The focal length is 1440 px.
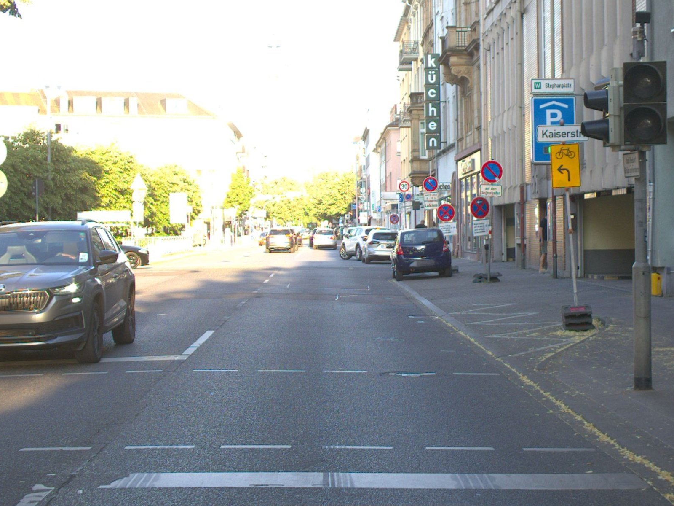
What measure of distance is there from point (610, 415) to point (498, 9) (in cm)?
4445

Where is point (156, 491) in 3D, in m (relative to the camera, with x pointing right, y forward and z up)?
(-1.06, 8.53, -1.40)

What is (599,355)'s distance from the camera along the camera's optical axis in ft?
54.5

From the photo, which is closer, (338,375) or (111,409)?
(111,409)

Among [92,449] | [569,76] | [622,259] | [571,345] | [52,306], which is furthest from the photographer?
[622,259]

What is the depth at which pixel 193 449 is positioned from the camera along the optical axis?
33.0ft

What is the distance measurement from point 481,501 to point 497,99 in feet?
156

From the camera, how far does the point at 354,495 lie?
330 inches

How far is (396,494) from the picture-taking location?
328 inches

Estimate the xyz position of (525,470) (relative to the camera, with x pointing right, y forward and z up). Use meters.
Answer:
(1.20, 9.19, -1.37)

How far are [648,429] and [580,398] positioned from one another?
7.36 feet

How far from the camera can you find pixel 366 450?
9.99 meters

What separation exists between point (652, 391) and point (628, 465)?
360 centimetres

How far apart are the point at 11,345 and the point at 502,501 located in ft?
30.7

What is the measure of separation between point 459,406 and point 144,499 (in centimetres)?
478

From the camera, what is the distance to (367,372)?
1534 centimetres

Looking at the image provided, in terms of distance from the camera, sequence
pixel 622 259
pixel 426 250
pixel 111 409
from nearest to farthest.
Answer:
pixel 111 409
pixel 622 259
pixel 426 250

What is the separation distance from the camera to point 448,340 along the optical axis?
2006 centimetres

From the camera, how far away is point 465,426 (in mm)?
11272

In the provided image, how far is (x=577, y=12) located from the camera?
123ft

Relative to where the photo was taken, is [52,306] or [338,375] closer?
[338,375]

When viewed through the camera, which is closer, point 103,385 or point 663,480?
point 663,480

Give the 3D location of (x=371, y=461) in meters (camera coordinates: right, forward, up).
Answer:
(0.23, 9.52, -1.36)
